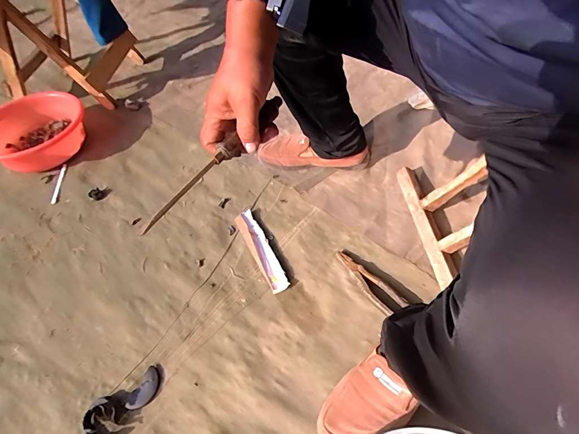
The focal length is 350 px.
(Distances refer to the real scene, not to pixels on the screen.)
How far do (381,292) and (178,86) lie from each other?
0.852 meters

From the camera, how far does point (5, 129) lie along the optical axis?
34.26 inches

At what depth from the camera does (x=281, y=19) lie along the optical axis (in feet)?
1.172

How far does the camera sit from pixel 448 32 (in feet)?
0.853

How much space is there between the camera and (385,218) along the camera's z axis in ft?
2.405

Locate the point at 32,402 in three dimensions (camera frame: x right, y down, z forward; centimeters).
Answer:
(-41.0, 29.6, 56.0)

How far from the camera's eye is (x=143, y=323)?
63.0 cm

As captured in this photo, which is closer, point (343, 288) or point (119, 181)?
point (343, 288)

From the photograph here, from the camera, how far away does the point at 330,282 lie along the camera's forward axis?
2.100ft

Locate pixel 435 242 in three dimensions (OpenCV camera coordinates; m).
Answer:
(0.268, 0.047, 0.644)

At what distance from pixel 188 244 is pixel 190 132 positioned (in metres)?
0.359

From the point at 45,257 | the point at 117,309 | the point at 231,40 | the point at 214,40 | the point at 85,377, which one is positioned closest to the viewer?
the point at 231,40

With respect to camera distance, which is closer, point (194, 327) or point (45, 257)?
point (194, 327)

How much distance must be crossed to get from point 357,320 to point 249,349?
190 millimetres

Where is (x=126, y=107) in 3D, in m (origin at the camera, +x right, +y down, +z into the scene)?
(-0.467, -0.312, 1.004)

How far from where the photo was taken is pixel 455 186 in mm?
652

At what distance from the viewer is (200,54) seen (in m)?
1.145

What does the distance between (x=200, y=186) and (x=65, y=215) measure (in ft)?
1.023

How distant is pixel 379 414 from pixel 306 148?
1.711 feet

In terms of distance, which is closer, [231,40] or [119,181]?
[231,40]

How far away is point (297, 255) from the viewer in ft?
2.260

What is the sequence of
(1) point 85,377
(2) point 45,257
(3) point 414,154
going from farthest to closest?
(3) point 414,154 > (2) point 45,257 > (1) point 85,377

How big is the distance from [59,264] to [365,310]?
2.036 feet
